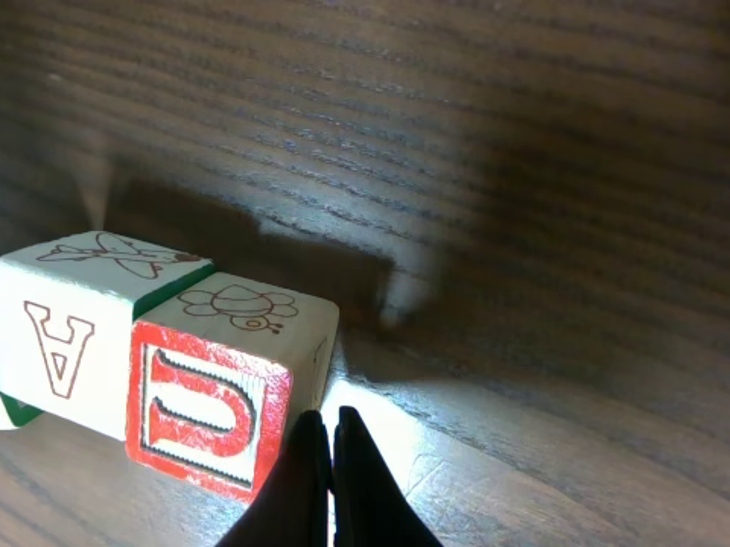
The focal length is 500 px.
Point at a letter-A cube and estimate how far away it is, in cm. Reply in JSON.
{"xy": [81, 281], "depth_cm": 8.5}
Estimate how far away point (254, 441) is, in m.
0.080
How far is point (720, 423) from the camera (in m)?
0.089
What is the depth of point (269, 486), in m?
0.065
